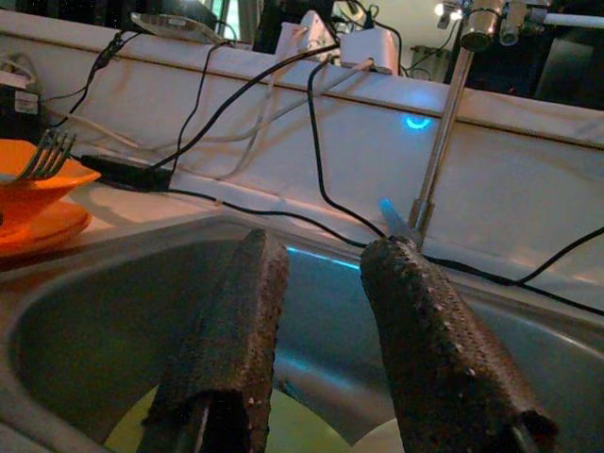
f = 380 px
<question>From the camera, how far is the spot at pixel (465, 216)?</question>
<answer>50.4 centimeters</answer>
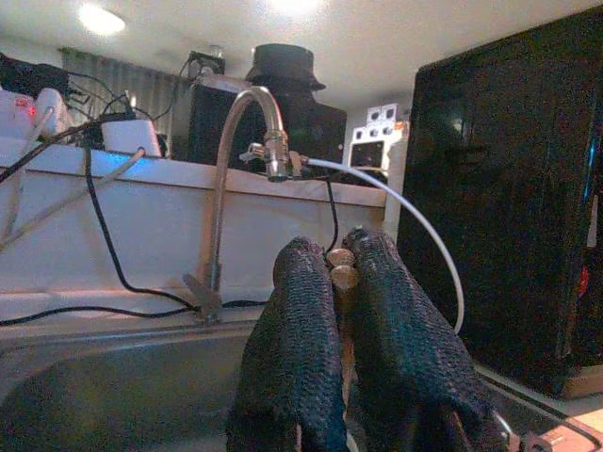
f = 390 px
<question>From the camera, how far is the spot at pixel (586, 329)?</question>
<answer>45.7 centimeters</answer>
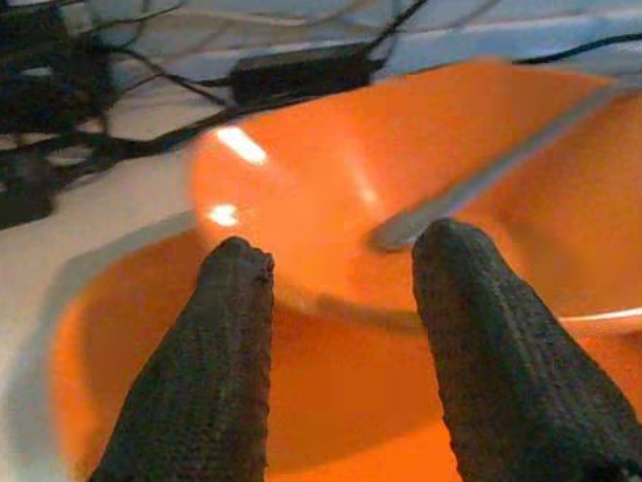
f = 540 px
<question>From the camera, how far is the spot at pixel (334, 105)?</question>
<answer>25.6 centimeters</answer>
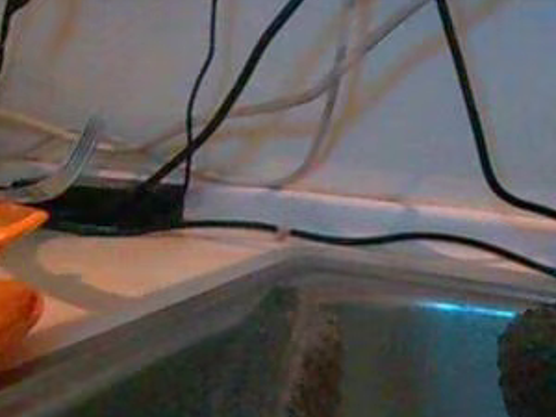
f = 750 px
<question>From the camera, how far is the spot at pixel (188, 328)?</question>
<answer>39.6 centimeters</answer>
